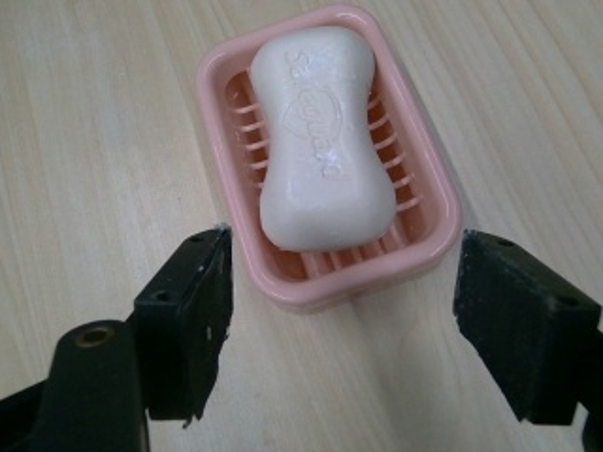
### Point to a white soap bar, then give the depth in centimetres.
(323, 142), 14.5 centimeters

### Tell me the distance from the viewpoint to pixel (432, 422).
16.5 centimeters

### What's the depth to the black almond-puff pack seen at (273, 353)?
Not found

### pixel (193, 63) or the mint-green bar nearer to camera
No mint-green bar in view

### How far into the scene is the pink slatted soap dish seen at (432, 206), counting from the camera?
15.7 centimeters

